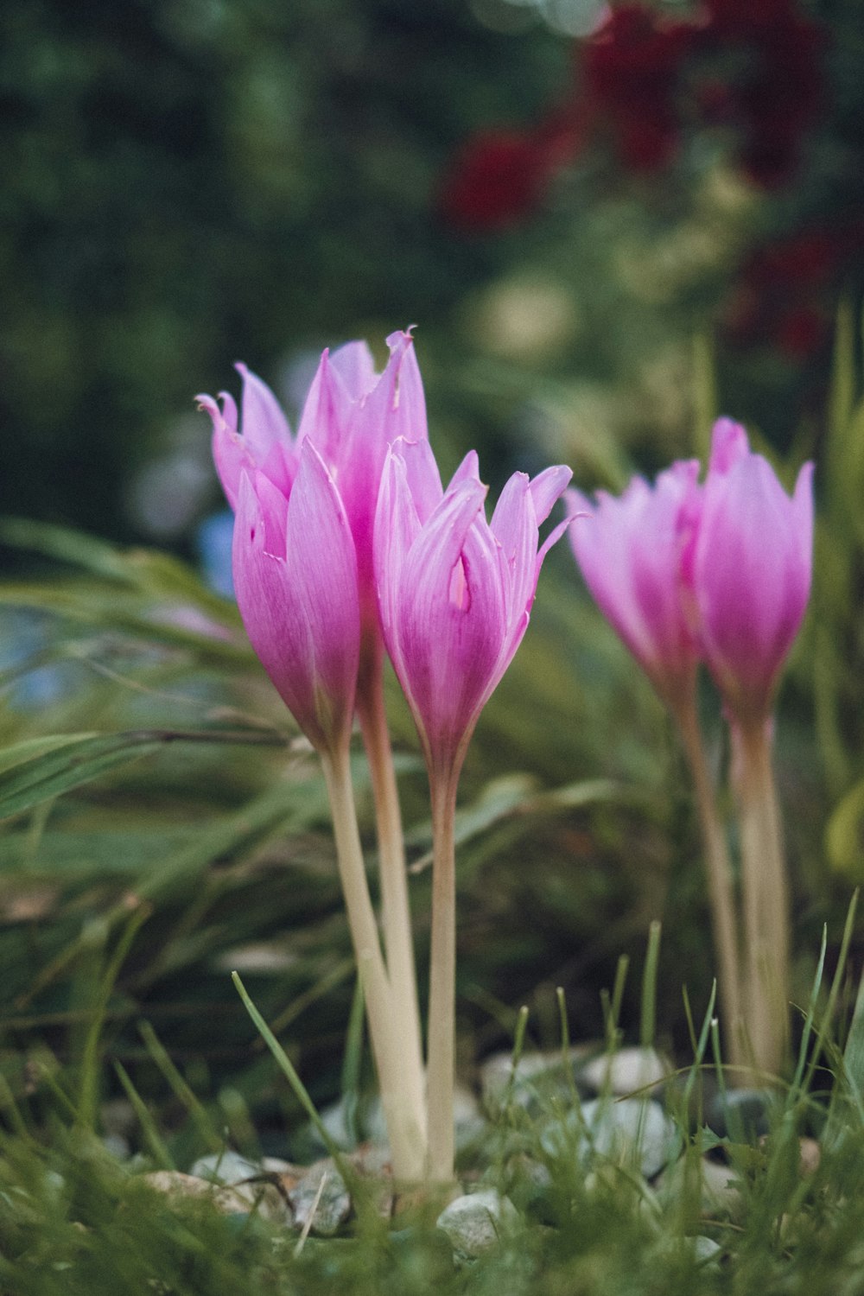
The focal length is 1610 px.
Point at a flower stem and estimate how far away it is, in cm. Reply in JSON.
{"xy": [393, 886], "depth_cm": 31.2}
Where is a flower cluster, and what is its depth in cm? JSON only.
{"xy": [336, 625], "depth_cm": 29.2}
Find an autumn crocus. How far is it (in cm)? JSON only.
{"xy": [336, 644], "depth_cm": 29.4}
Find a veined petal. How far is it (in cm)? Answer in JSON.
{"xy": [303, 601], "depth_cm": 29.1}
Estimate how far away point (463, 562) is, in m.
0.29
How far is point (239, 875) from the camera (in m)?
0.44
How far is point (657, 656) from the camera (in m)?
0.36
